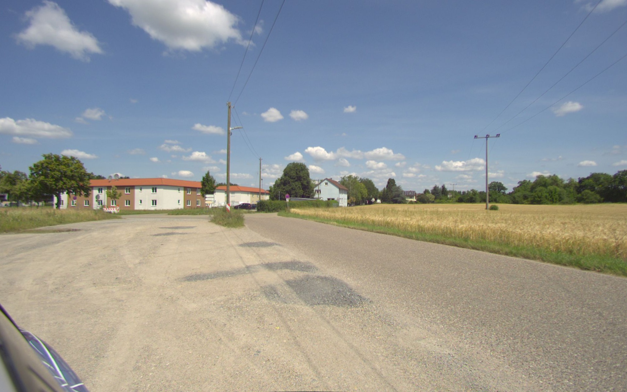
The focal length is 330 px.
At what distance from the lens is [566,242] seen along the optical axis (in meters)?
8.54

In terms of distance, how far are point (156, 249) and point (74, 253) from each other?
2.41 meters

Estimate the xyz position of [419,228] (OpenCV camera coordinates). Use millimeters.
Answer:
(4813, 1411, 14111)

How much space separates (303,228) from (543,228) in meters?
10.4

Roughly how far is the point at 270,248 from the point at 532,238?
7614 mm

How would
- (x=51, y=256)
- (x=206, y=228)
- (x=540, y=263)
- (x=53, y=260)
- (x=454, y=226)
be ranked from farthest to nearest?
1. (x=206, y=228)
2. (x=454, y=226)
3. (x=51, y=256)
4. (x=53, y=260)
5. (x=540, y=263)

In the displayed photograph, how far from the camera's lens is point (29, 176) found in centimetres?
5209

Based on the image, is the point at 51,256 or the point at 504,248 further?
the point at 51,256

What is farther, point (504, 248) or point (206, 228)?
point (206, 228)

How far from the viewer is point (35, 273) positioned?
23.3ft

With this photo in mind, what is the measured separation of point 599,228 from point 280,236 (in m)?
10.4

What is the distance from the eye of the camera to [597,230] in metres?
9.10

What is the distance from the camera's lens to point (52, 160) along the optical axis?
179 ft

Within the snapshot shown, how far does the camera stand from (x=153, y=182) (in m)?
74.7

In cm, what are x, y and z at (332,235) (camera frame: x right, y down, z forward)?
(97, 160, 1315)

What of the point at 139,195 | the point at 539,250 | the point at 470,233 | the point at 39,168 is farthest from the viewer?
the point at 139,195

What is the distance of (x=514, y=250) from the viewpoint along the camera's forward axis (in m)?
7.94

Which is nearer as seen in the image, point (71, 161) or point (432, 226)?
point (432, 226)

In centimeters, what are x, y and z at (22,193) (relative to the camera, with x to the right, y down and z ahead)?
(-4796, -25, 5459)

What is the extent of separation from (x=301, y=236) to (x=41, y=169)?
57.9 metres

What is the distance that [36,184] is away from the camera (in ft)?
177

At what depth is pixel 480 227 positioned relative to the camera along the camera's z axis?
11195mm

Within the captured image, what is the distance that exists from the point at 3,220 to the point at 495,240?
25875 millimetres
